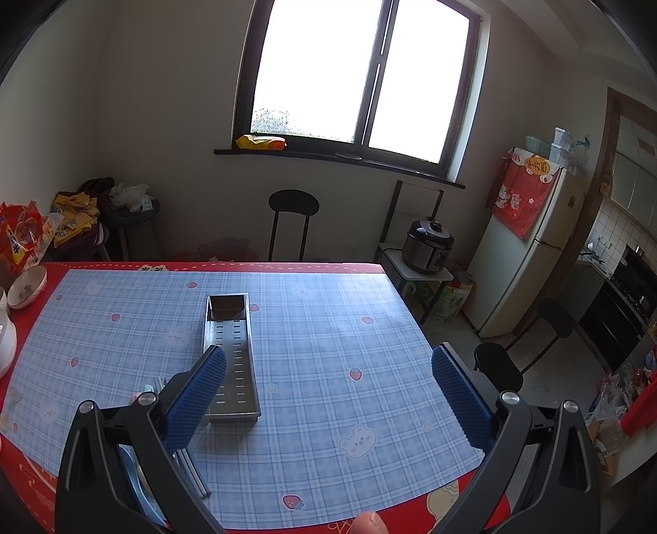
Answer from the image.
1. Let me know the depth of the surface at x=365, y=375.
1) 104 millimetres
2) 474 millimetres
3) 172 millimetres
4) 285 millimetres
2
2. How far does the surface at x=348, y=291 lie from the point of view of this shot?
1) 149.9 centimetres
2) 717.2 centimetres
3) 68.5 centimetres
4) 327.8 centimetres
3
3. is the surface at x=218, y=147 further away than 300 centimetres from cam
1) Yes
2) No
2
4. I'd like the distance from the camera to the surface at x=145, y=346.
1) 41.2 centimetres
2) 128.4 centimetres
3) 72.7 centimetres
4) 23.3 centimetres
1
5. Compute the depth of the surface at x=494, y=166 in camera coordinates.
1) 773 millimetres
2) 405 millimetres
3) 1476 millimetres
3
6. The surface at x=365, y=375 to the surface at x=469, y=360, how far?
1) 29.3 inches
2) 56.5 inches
2
